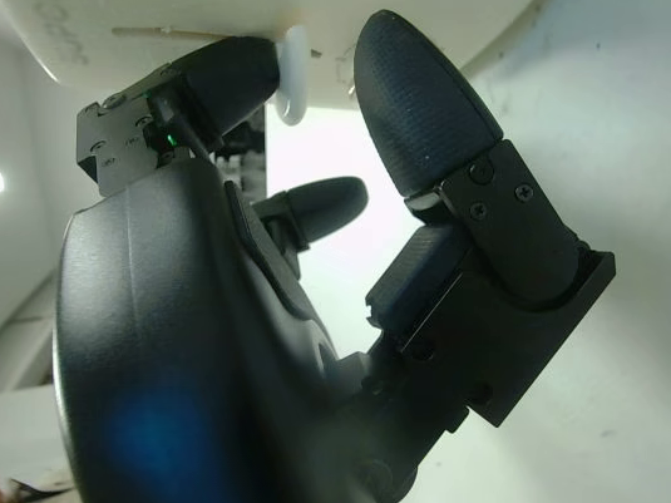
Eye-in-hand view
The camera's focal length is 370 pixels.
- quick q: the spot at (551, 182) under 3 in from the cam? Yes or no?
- No.
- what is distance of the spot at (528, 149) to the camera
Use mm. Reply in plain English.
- The spot at (528, 149) is at a depth of 148 mm.
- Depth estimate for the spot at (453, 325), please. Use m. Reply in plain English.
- The distance from the camera to the spot at (453, 325) is 0.074 m.
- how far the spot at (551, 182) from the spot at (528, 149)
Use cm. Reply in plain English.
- In the real scene, the spot at (551, 182) and the spot at (528, 149) are separated by 1.7 cm, point to point.
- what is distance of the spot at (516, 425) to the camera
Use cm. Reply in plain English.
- The estimated depth of the spot at (516, 425) from the camera is 16.5 cm.
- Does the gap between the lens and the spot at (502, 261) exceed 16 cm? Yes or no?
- No.
